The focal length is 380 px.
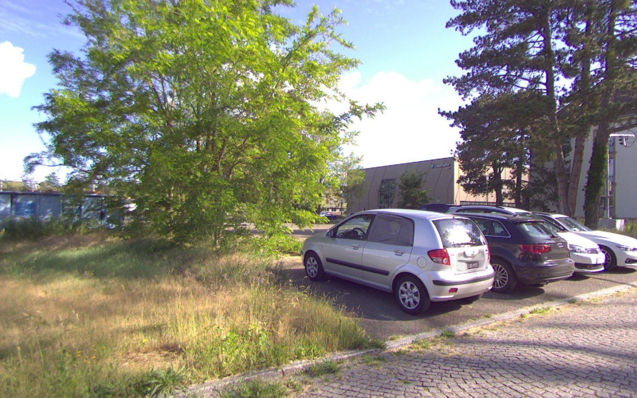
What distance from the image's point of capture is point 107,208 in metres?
12.8

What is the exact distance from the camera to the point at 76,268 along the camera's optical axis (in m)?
7.55

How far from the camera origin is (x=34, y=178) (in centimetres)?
1629

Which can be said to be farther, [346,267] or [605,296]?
[605,296]

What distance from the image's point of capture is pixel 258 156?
29.5ft

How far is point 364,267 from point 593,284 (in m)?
5.48

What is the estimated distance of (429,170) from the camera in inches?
2610

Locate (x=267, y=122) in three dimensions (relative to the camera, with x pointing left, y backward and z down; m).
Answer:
(0.99, -7.30, -1.40)

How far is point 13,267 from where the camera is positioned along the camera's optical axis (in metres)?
6.97

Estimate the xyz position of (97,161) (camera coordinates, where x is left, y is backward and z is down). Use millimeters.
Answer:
(7254, -12244, -1175)

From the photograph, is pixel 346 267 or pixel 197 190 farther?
pixel 197 190

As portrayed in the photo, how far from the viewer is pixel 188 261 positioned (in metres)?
8.29

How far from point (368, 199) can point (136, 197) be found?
229 feet

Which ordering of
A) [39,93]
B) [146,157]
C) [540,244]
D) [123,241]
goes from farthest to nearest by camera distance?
1. [39,93]
2. [123,241]
3. [146,157]
4. [540,244]

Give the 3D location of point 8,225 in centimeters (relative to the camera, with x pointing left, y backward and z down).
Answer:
(1068, -1272, 87)

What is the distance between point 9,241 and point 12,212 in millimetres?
3032

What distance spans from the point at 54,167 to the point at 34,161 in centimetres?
65

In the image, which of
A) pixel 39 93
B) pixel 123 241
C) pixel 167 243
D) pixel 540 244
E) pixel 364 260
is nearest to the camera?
pixel 364 260

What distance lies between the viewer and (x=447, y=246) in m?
5.51

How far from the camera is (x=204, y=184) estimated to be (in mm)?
7723

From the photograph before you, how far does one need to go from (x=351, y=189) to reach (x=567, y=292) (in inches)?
1702

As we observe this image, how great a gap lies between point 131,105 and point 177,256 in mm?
3770

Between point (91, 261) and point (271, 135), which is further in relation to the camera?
point (91, 261)
